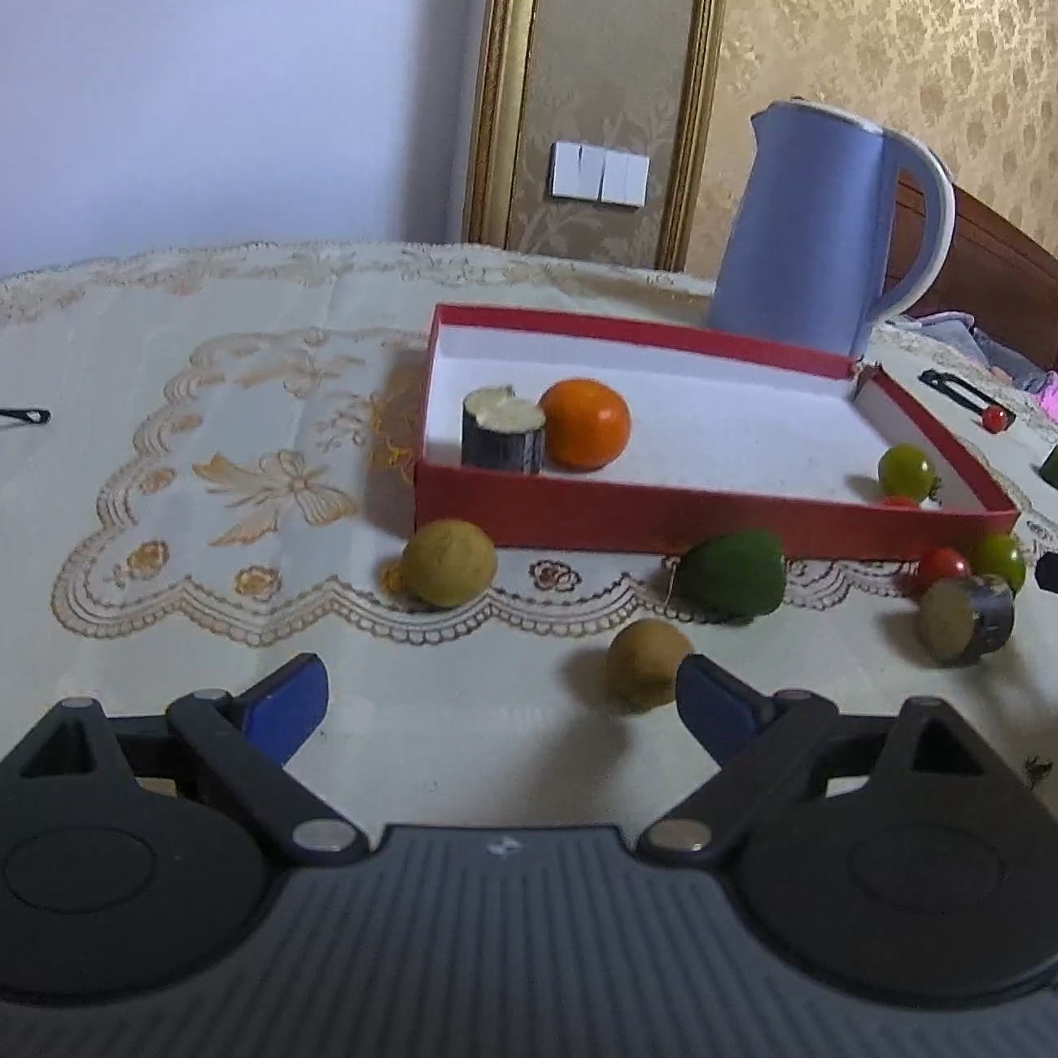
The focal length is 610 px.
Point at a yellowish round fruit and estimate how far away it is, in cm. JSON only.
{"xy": [449, 561], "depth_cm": 18.5}
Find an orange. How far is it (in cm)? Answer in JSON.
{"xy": [588, 423], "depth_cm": 25.5}
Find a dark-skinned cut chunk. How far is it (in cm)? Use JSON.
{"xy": [504, 430], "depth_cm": 23.3}
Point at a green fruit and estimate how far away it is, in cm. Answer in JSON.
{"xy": [734, 577], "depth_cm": 19.6}
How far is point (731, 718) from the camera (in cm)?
11.0
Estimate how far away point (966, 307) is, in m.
1.233
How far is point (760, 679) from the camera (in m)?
0.184
